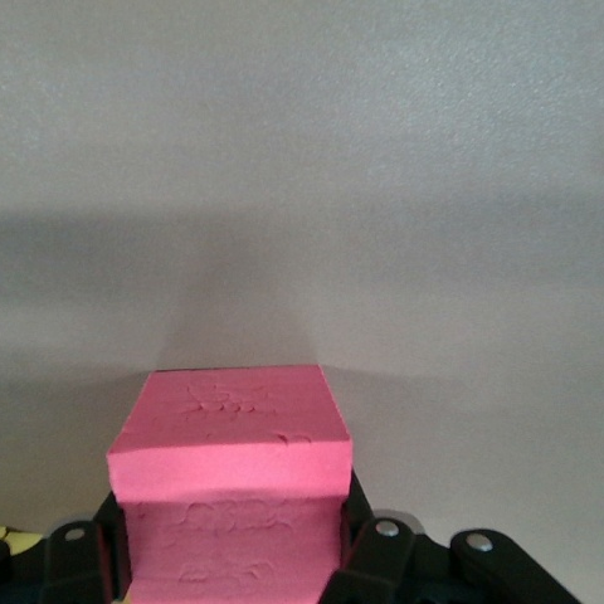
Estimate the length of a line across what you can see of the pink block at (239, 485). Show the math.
Real size ≈ 6.0 cm
Opposite edges: (112, 485), (349, 485)
Apparent size = 349 - 112 = 237 px
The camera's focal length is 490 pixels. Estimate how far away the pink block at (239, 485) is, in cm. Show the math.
Depth = focal length · real size / apparent size = 490 · 6.0 / 237 = 12.4 cm
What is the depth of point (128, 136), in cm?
15.5
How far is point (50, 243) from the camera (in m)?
0.164
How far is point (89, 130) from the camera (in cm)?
15.5
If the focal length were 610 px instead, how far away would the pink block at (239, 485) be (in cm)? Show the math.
Depth = focal length · real size / apparent size = 610 · 6.0 / 237 = 15.4 cm
